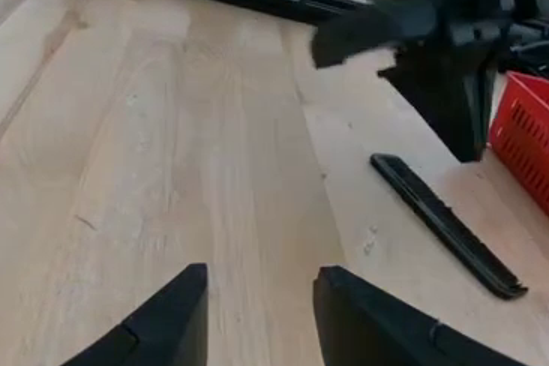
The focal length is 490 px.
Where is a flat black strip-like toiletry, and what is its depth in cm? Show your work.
Pixel: (447, 224)
Edges: (375, 154), (516, 298)
Size in the image = sqrt((516 - 375)^2 + (298 - 154)^2) = 202 px
Physical size: about 12.3 cm
Distance = focal length * physical size / size in the image = 490 * 12.3 / 202 = 29.8 cm
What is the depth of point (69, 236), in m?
0.219
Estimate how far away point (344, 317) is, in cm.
8.8
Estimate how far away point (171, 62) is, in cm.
38.7
